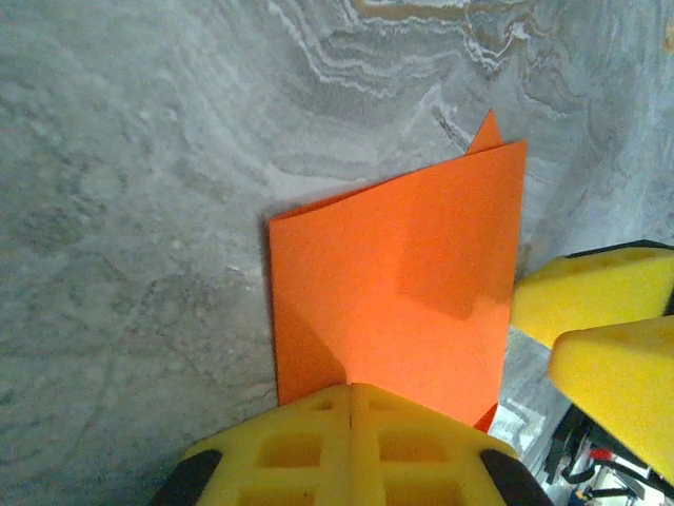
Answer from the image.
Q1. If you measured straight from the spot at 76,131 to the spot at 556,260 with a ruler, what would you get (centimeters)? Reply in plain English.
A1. Looks like 17.3 centimeters.

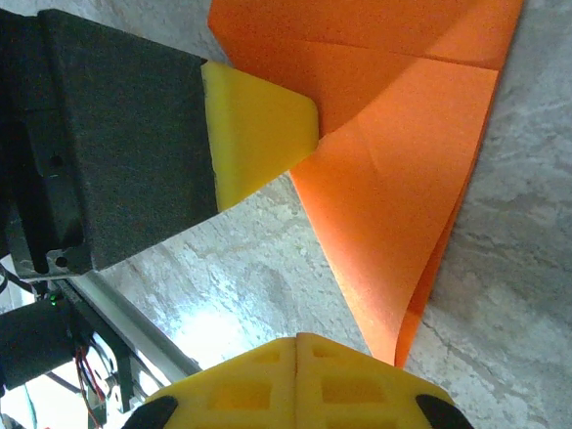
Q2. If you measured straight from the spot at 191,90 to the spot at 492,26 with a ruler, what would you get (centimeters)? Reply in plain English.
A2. Looks like 6.5 centimeters.

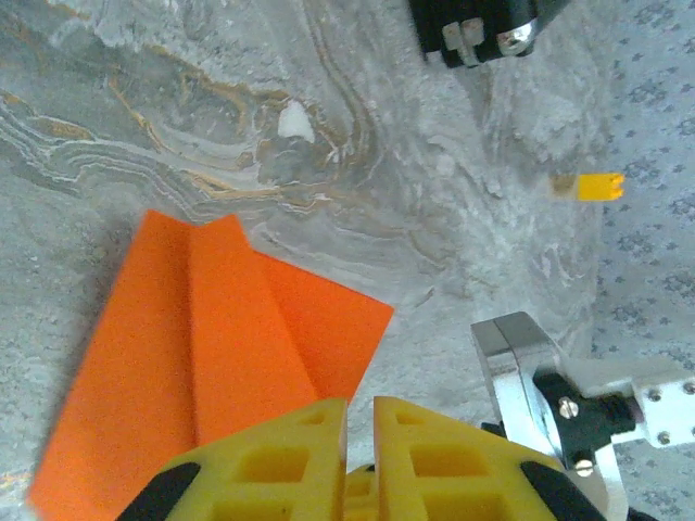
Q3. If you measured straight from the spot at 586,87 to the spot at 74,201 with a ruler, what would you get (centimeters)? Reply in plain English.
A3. Looks like 56.8 centimeters.

